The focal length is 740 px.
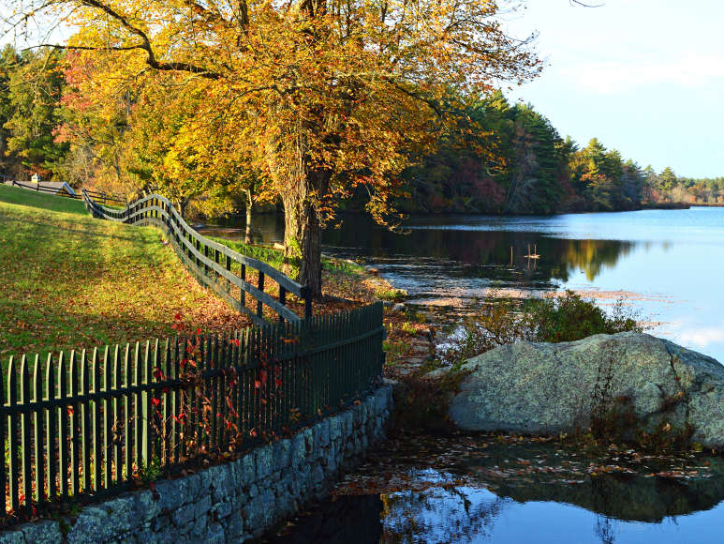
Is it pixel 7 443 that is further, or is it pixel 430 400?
pixel 430 400

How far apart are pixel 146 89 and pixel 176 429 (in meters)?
17.8

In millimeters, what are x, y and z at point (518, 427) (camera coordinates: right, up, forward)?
(2707, -2683, 12766)

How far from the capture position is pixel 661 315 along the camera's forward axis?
2815 centimetres

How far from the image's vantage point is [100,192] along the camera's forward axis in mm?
64037

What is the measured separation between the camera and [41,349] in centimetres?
1293

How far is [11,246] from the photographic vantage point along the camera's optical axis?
70.5 ft

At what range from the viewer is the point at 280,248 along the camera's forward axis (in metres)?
40.9

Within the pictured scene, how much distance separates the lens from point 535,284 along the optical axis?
36.4 metres

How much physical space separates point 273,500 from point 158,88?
57.5 ft

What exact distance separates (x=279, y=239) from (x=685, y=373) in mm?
42992

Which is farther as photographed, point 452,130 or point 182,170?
point 182,170

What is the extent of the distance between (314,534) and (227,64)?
1418cm

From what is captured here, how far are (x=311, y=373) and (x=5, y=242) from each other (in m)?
15.2

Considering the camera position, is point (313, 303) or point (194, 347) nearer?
point (194, 347)

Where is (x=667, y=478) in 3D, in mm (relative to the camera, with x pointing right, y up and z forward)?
(4499, -3043, 10857)

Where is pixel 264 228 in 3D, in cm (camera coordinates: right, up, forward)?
(-874, 391, 6630)

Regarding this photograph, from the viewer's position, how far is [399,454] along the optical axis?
1181 cm

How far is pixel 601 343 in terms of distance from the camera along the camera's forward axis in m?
13.3

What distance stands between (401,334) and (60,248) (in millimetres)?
10957

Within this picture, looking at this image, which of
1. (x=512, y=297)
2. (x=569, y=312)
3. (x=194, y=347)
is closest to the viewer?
(x=194, y=347)

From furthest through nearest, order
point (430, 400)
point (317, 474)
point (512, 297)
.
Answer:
point (512, 297), point (430, 400), point (317, 474)

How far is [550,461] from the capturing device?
1140cm
